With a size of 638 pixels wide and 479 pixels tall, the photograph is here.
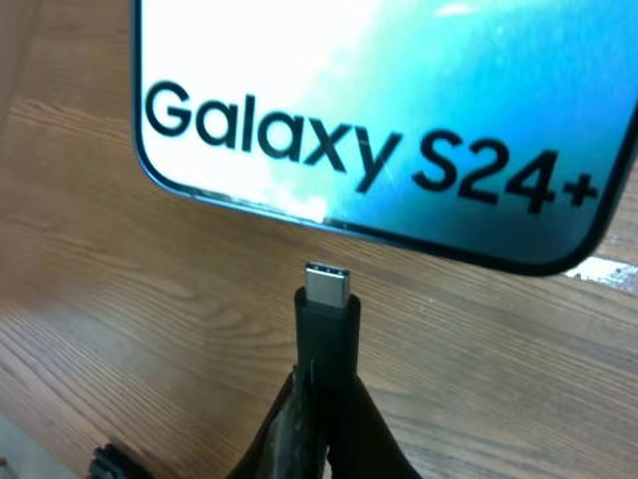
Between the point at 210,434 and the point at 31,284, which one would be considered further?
the point at 31,284

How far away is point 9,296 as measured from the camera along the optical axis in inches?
24.94

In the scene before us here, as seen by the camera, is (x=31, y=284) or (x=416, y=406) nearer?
(x=416, y=406)

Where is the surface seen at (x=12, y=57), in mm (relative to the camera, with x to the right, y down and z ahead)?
(-477, -283, 685)

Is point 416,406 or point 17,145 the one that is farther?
point 17,145

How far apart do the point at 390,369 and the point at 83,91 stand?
558 mm

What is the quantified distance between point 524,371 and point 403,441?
0.384 feet

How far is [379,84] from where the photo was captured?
6.0 cm

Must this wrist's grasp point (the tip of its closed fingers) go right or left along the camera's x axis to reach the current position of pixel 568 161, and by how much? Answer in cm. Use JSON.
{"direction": "right", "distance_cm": 2.9}

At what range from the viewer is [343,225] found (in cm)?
6.7

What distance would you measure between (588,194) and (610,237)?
31.7 cm

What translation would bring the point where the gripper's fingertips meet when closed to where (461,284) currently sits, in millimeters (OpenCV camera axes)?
(116, 3, 262)

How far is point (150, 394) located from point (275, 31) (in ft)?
1.68

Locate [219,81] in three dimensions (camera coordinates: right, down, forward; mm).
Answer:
(-15, -24, 67)

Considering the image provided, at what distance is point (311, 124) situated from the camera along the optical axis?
6.4cm

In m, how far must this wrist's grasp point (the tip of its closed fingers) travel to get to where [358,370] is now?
0.31

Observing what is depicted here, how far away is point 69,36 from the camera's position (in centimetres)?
64.0

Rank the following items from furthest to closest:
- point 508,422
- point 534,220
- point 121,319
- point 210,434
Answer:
point 121,319 → point 210,434 → point 508,422 → point 534,220

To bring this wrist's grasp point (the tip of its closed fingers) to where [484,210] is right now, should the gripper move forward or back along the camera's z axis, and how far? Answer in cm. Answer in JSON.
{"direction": "back", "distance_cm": 3.5}

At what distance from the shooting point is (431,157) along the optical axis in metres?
0.06

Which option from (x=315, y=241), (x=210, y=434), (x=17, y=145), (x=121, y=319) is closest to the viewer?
(x=315, y=241)

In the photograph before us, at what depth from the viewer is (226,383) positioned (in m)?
0.45

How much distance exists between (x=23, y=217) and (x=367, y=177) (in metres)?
0.72

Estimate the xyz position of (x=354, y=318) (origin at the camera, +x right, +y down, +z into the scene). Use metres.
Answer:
(0.007, 0.015, 0.084)

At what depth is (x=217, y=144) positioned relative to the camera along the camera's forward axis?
0.07m

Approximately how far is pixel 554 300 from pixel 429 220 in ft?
1.03

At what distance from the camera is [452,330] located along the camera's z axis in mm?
356
